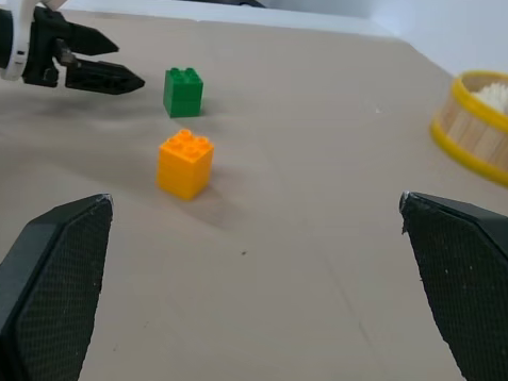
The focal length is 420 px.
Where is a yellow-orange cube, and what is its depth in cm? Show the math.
Position in the image: (185, 155)
Edges: (180, 196), (189, 131)
Size in the image = √((189 − 180)² + (196 − 131)²) = 66 px
Real size ≈ 5.2 cm
Depth = focal length × real size ÷ size in the image = 420 × 5.2 ÷ 66 = 33.1 cm
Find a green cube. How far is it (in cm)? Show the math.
Position in the image: (183, 89)
Edges: (183, 70), (183, 116)
Size in the image = 116 − 70 = 46 px
Real size ≈ 4.7 cm
Depth = focal length × real size ÷ size in the image = 420 × 4.7 ÷ 46 = 42.9 cm
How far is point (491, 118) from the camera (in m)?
0.418
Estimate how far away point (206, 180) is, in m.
0.350
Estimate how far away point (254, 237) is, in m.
0.313
